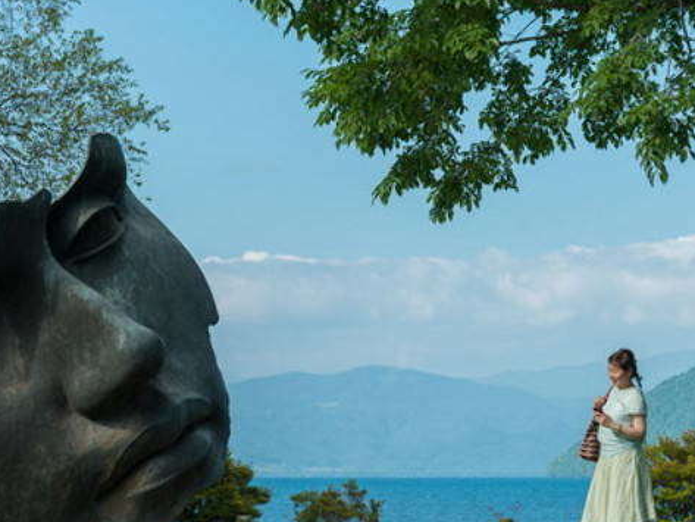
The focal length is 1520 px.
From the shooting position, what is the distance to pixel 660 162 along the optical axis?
56.9ft

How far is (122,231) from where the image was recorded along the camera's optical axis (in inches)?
755

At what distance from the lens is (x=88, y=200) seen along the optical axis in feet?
62.4

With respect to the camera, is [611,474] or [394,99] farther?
[394,99]

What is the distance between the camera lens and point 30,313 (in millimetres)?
17839

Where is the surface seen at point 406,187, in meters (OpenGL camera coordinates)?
(0.80, 1.00, -20.91)

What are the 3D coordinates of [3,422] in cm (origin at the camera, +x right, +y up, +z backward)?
(-402, -189, -1764)

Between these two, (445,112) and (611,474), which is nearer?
(611,474)

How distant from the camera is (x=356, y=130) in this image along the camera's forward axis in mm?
20315

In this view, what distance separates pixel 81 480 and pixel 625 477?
629 centimetres

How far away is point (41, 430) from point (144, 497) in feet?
4.88

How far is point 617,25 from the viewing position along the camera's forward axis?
19.2m

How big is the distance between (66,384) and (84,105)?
13.0 meters

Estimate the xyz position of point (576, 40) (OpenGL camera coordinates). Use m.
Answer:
(3.13, 3.01, -21.06)

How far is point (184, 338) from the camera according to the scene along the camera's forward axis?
62.9 ft

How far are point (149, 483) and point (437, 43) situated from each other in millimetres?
6520

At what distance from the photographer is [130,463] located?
18032 millimetres

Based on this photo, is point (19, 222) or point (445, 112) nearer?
point (19, 222)

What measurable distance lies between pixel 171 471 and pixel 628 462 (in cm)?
538

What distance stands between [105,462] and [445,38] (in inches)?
261

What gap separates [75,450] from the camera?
17.8m
